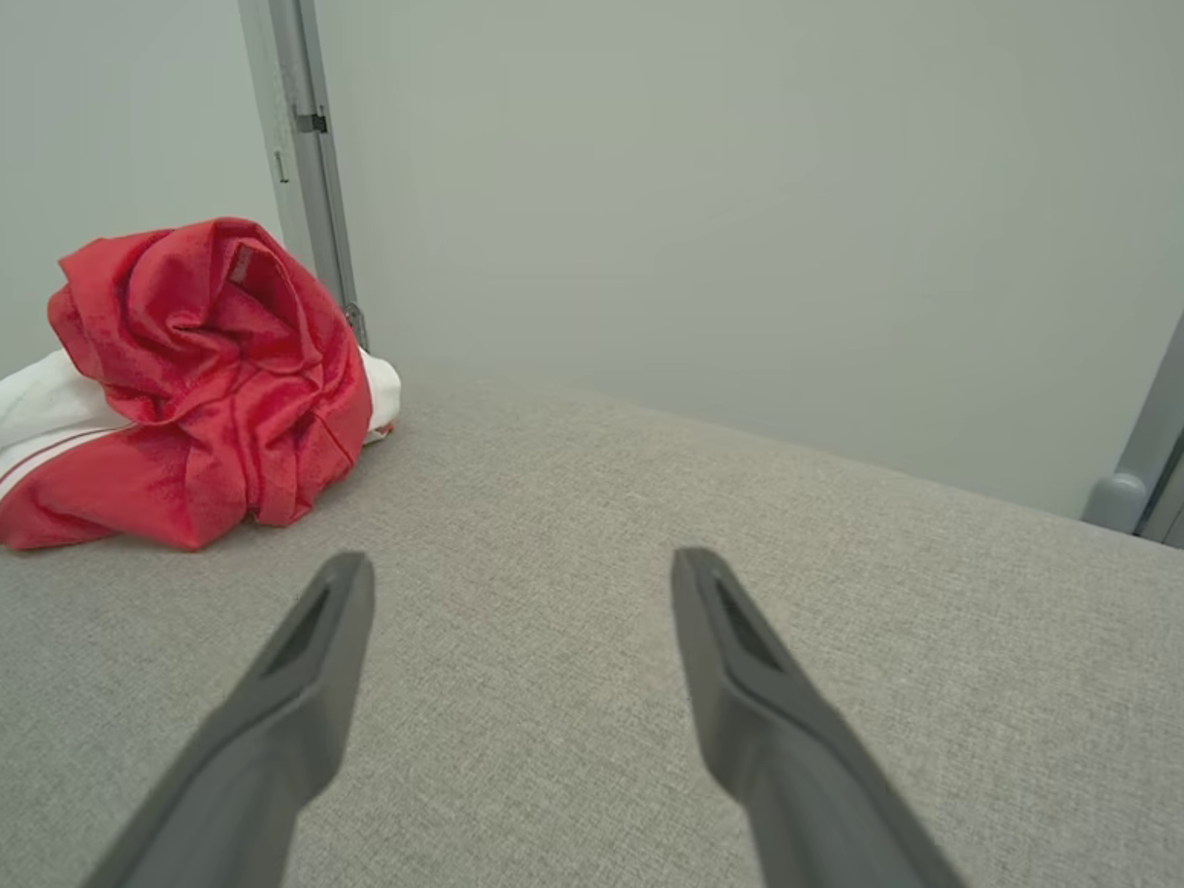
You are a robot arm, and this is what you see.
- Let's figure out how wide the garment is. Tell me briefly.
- The garment has a width of 21.1 centimetres.
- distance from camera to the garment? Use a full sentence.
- By my estimate, the garment is 38.5 centimetres from the camera.
